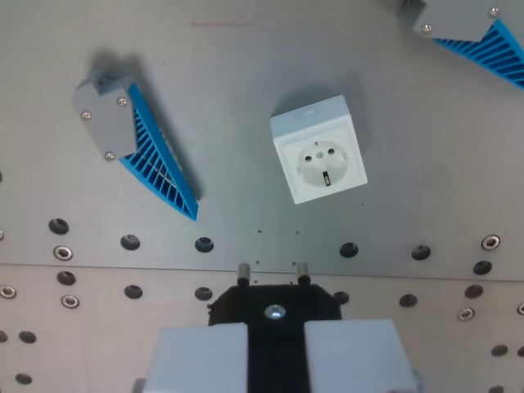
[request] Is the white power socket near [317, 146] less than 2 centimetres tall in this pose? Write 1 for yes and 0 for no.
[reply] 0
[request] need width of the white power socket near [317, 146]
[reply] About 6.0 centimetres.
